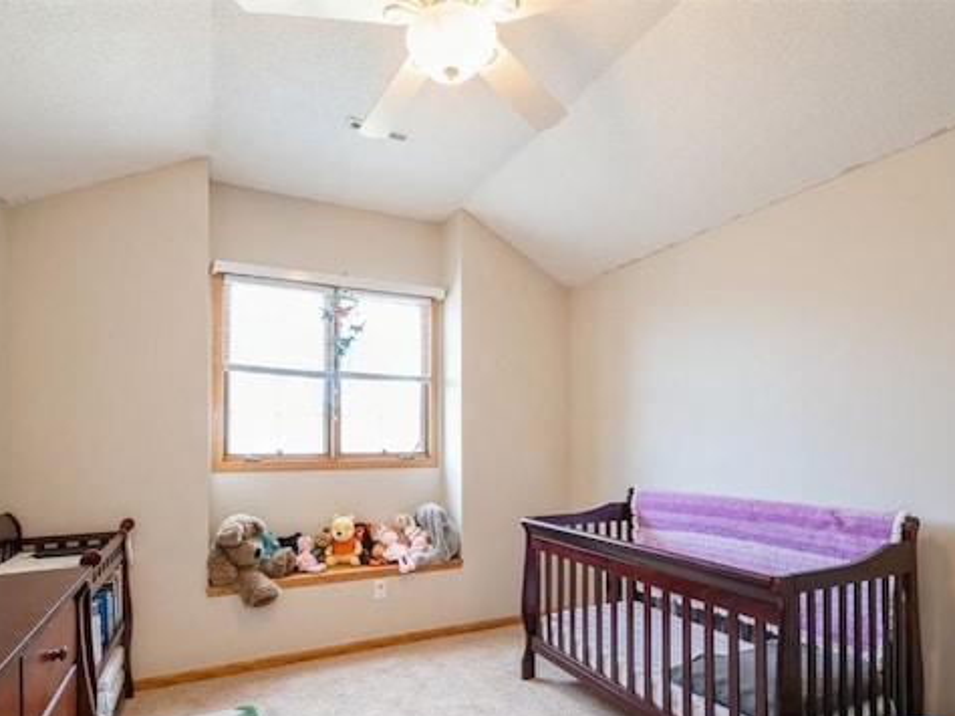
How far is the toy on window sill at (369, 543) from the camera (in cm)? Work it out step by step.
Edges: (368, 522), (371, 565)
Real span ≈ 25.4 cm
Apparent span = sqrt((371 - 368)^2 + (565 - 522)^2) = 43 px
Focal length ≈ 520 px
Distance = focal length * real span / apparent span = 520 * 25.4 / 43 = 307.2 cm
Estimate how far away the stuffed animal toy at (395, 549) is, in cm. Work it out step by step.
Edges: (379, 531), (411, 570)
Real span ≈ 29.7 cm
Apparent span = sqrt((411 - 379)^2 + (570 - 531)^2) = 50 px
Distance = focal length * real span / apparent span = 520 * 29.7 / 50 = 308.9 cm
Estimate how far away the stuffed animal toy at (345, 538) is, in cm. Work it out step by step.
Edges: (343, 514), (343, 565)
Real span ≈ 29.4 cm
Apparent span = 565 - 514 = 51 px
Distance = focal length * real span / apparent span = 520 * 29.4 / 51 = 299.8 cm
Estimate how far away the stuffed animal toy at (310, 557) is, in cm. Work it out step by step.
Edges: (310, 536), (310, 574)
Real span ≈ 21.0 cm
Apparent span = 574 - 536 = 38 px
Distance = focal length * real span / apparent span = 520 * 21.0 / 38 = 287.4 cm
